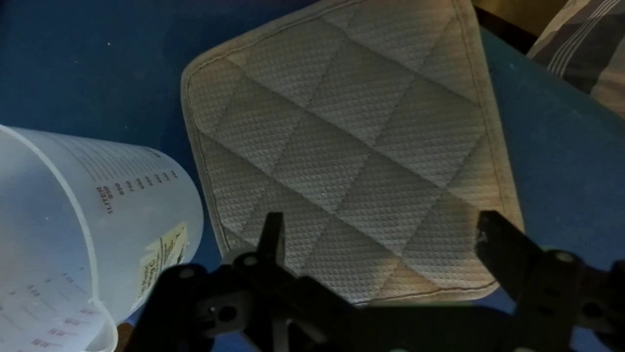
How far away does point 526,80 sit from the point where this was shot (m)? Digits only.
0.221
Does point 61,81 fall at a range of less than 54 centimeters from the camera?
yes
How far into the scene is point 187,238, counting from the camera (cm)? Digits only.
24.9
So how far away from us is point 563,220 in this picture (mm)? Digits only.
226
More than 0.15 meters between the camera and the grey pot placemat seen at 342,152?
yes
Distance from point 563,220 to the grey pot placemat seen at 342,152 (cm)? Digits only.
14.6
